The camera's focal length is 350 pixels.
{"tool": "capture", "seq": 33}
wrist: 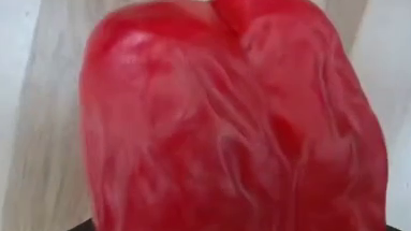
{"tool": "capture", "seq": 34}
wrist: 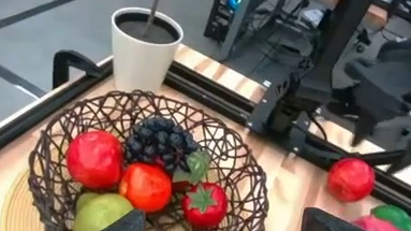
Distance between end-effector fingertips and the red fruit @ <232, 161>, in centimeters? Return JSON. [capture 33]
{"answer_cm": 4.7}
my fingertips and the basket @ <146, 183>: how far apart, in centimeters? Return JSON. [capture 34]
{"answer_cm": 37.3}
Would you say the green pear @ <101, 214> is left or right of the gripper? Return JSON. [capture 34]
{"answer": "left"}
